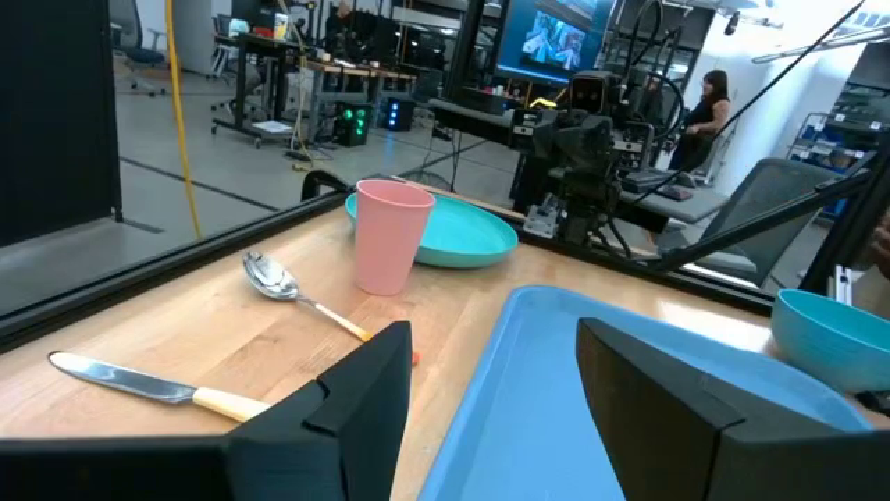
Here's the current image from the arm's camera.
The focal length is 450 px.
Along the approach vector, what's the offset from the TCP to the yellow-handled knife? No need to be exact. Write numbers in words. One hundred forty-six millimetres
Horizontally speaking, is the cup at pixel x=394, y=210 right of the tool tip? Nope
Could you tell me how far to the left or right the yellow-handled knife is from the fingers? No need to be exact. Write numbers in words. Left by two hundred forty-two millimetres
